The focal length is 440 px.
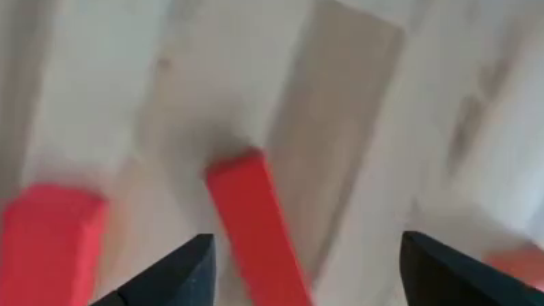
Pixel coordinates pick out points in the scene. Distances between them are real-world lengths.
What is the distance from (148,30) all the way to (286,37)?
52 mm

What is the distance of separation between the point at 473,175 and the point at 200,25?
0.13 metres

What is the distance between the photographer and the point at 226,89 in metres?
0.18

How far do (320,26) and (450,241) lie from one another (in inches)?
4.47

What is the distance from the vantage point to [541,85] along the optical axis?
0.623 feet

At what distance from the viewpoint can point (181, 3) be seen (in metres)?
0.17

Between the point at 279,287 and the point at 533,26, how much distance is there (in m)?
0.15

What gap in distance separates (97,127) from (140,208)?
3.7cm

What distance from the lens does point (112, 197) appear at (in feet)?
0.59

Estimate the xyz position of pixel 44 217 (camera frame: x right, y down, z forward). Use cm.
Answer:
(-8.0, 2.3, 15.4)

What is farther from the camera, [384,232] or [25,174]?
[384,232]

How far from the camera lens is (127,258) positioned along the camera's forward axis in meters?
0.19

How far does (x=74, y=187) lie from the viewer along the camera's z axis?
0.587 ft

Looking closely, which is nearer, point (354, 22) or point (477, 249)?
point (354, 22)

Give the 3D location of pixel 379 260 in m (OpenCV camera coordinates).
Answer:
(0.049, 0.049, 0.201)

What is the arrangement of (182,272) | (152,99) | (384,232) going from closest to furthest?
(182,272) → (152,99) → (384,232)

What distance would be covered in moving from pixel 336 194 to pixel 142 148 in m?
0.08

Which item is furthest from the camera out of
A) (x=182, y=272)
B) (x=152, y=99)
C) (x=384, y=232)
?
(x=384, y=232)

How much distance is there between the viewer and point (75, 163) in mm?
177

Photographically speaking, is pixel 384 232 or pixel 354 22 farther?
pixel 384 232

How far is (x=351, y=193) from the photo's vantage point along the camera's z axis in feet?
0.63

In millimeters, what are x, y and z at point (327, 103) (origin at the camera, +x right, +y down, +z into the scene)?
(22, -20, 182)

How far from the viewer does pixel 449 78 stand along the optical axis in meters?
0.18
